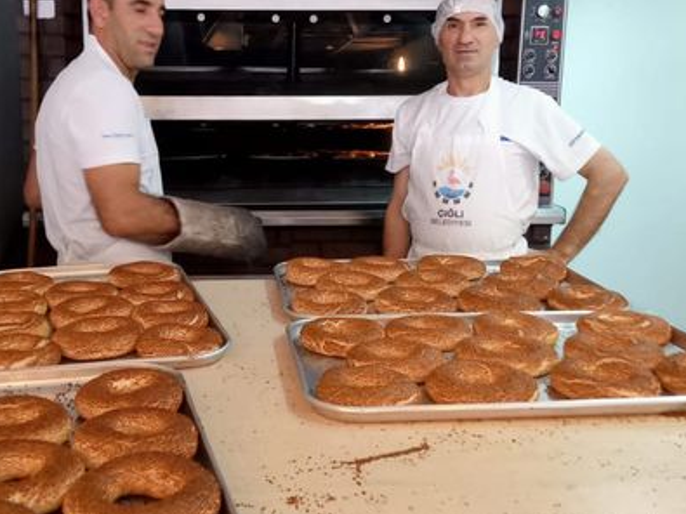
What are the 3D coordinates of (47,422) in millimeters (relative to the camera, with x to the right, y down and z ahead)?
(-432, 243, 1006)

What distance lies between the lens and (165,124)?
311cm

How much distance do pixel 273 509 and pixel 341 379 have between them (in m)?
0.34

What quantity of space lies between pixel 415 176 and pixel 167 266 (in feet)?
3.55

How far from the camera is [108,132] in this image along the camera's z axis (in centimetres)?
203

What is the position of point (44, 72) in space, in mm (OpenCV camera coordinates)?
(-1257, -779, 2861)

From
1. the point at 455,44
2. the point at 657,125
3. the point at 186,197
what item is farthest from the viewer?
the point at 657,125

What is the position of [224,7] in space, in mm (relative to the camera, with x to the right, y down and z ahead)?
(-508, -1071, 2990)

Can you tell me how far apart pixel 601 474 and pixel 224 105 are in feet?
7.97

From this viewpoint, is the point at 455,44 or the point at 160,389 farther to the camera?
the point at 455,44

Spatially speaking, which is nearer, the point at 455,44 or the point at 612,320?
the point at 612,320

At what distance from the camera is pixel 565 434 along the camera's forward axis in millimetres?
1090

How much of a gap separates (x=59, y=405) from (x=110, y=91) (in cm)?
125

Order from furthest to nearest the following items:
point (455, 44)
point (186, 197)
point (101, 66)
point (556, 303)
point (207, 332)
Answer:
point (186, 197), point (455, 44), point (101, 66), point (556, 303), point (207, 332)

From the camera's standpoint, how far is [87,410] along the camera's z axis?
1063 mm

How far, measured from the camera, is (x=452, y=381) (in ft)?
3.90

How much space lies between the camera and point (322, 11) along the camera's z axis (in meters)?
3.07

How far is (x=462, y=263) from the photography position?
1996 millimetres

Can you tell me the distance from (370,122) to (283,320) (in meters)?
1.87

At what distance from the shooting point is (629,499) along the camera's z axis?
929 millimetres

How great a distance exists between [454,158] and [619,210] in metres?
3.74

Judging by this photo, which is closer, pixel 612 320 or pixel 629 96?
pixel 612 320

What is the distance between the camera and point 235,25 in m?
3.07
